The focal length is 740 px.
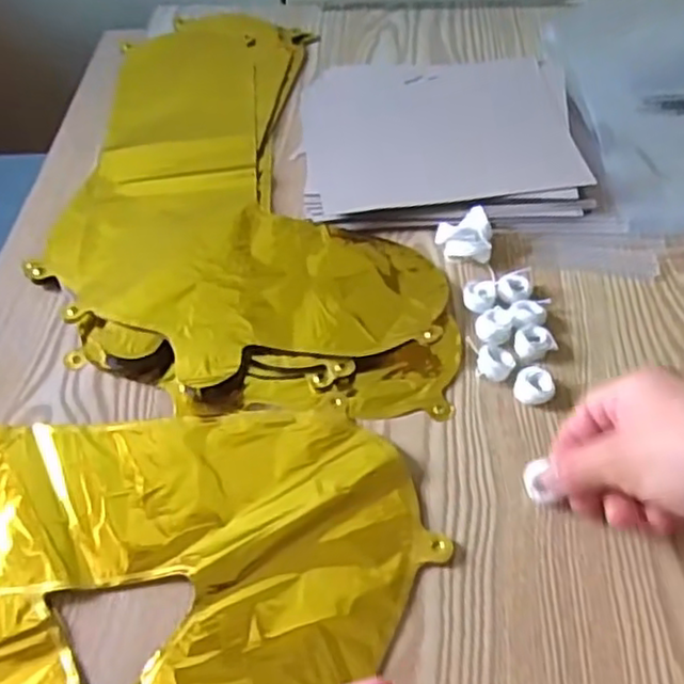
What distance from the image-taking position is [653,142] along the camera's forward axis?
0.571 metres

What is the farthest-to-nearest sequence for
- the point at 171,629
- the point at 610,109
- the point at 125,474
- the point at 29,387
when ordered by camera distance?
the point at 610,109 → the point at 29,387 → the point at 125,474 → the point at 171,629

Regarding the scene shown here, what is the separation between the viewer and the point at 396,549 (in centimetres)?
37.5

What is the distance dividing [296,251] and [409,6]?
1.192 feet

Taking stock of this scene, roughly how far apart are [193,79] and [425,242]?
0.290m

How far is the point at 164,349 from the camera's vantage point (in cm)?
46.8

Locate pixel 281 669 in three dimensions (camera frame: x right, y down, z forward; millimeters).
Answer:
(-28, 153, 340)

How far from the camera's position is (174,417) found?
441 millimetres

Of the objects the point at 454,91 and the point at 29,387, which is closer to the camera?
the point at 29,387

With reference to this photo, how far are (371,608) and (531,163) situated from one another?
0.352 meters

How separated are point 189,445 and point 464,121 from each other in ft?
1.122

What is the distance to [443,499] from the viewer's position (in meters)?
0.395

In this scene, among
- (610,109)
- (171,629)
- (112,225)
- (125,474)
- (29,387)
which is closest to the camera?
(171,629)

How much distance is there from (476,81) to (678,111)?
15.8 cm

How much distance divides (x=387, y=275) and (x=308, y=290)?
5.3cm

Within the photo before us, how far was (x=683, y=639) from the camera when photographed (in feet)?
1.122

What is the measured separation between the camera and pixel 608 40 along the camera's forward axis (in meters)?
0.661

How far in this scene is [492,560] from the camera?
372 millimetres

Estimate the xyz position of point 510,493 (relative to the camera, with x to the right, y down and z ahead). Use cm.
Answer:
(9.0, 8.1, 39.4)

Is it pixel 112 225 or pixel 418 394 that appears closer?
pixel 418 394

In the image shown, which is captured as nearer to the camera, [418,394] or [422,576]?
[422,576]

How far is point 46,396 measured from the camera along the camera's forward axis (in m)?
0.460

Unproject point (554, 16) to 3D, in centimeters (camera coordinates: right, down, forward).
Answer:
(19.8, -30.4, 70.6)
